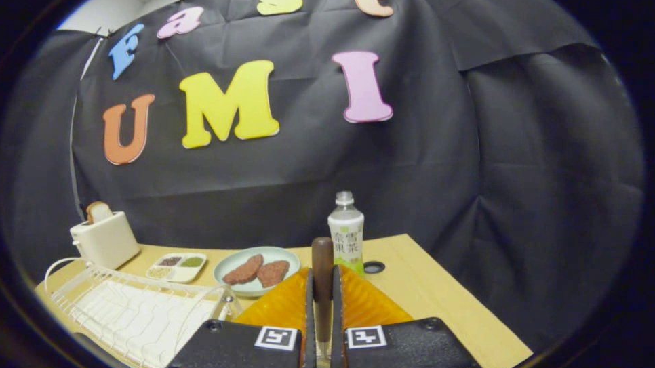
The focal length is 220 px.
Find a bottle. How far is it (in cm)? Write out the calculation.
Location: (346, 232)
Edges: (330, 233), (362, 233)
Size in the image = 362 - 330 = 32 px
Real size ≈ 5.2 cm
Depth = focal length * real size / size in the image = 220 * 5.2 / 32 = 35.8 cm
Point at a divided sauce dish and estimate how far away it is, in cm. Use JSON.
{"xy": [176, 266], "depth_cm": 46.7}
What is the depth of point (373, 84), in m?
0.62
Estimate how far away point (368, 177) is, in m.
0.67
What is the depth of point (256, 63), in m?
0.60
